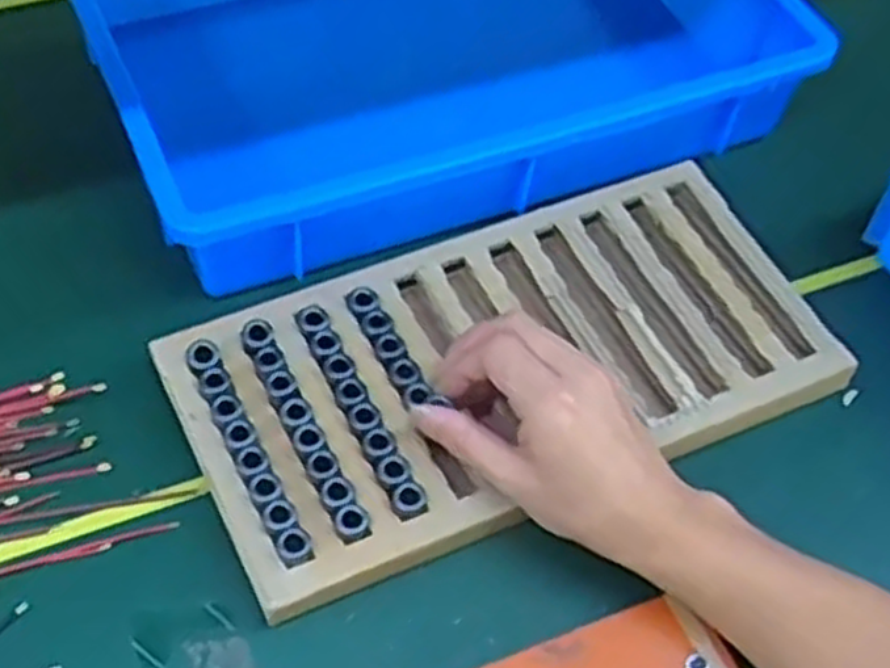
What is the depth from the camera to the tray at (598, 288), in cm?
56.1
